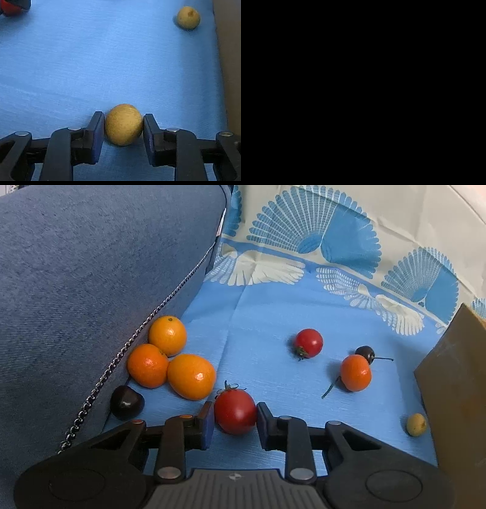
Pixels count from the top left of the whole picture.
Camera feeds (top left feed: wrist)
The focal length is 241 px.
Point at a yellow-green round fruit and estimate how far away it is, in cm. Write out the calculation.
Position in the image: (123, 125)
Edge pixels: (123, 103), (123, 145)
Size in the image = 145 - 103 = 42 px
Actual size: about 2.5 cm
Depth = focal length * actual size / size in the image = 241 * 2.5 / 42 = 14.3 cm
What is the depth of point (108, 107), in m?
0.194
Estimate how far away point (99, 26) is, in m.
0.266
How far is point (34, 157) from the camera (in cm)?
8.5
